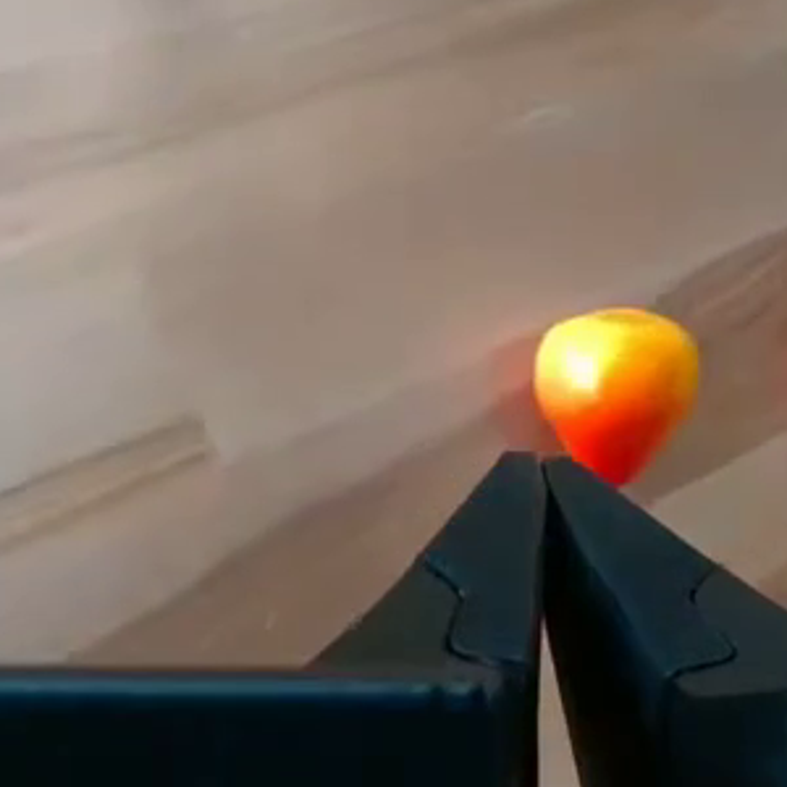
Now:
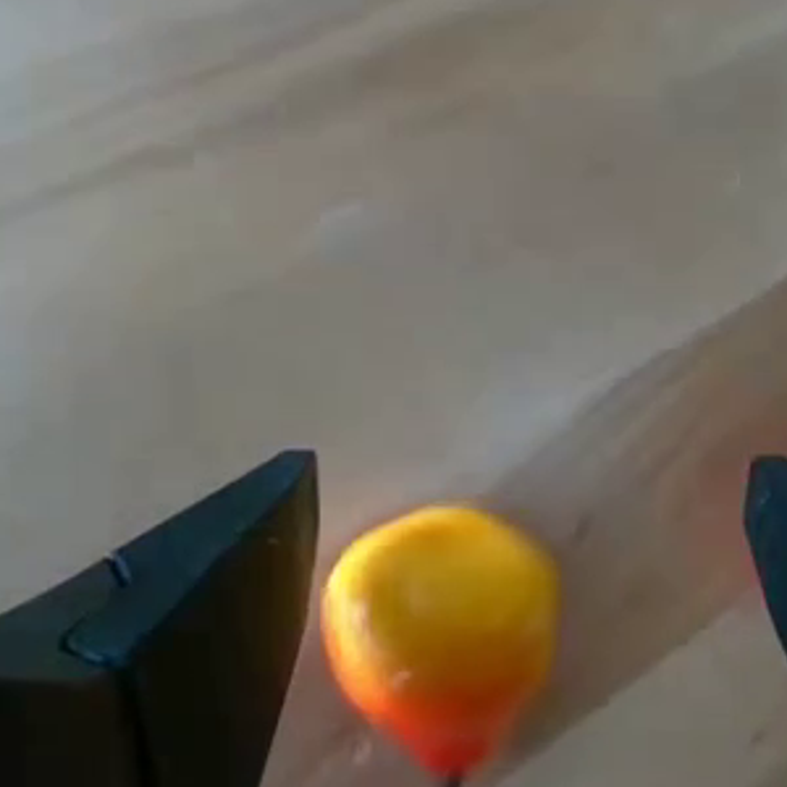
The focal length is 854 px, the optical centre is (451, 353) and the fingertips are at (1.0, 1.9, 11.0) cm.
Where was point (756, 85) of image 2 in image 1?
out of view
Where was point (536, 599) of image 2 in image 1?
[687, 366]
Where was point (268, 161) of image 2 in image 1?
[495, 71]
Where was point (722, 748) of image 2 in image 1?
out of view
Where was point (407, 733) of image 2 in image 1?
[594, 443]
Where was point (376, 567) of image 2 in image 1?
[580, 333]
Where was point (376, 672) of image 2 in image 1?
[579, 396]
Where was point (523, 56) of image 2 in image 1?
[674, 17]
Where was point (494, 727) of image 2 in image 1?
[652, 448]
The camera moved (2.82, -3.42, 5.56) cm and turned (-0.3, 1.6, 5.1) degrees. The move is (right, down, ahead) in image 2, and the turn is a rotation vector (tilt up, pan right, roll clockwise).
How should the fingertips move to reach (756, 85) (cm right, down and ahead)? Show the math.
In image 1: out of view, so can't triangulate
Depth by eye ≈ 16.8 cm
Right of the camera = (x - centre x) × depth / focal length = (756 - 451) × 16.8 / 854 = 6.0 cm
Down from the camera = (y - centre y) × depth / focal length = (85 - 353) × 16.8 / 854 = -5.3 cm
From the fingertips = (right, down, depth) - fingertips = (6.0, -5.3, 16.8) - (1.0, 1.9, 11.0) = (5.0, -7.2, 5.8) cm
Between the fingers? no
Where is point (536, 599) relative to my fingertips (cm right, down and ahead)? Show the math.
In image 1: (687, 366)
Lens distortion: small
With the camera's turn undone = (687, 366) rotated by (0.3, -1.6, -5.1) degrees = (662, 342)
Shift in y = 342 - 599 = -257 px
Pixels from centre = 342 - 353 = -11 px
Depth = (focal length × move down - pixels from centre × move ahead) / shift = (854 × (-3.42) - (-11) × 5.56) / (-257) = (-2920.68 - (-61.16)) / (-257) = -2859.52 / (-257) = 11.1 cm
Right of the camera = (x - centre x) × depth / focal length = (536 - 451) × 11.1 / 854 = 1.1 cm
Down from the camera = (y - centre y) × depth / focal length = (599 - 353) × 11.1 / 854 = 3.2 cm
From the fingertips = (right, down, depth) - fingertips = (1.1, 3.2, 11.1) - (1.0, 1.9, 11.0) = (0.1, 1.3, 0.1) cm
Between the fingers? maybe
